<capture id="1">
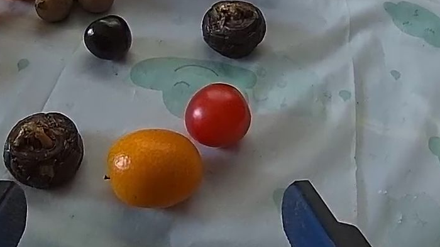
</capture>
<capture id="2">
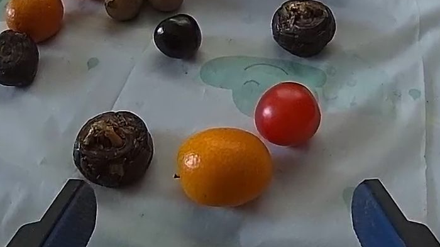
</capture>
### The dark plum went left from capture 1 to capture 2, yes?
No

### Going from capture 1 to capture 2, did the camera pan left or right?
Left

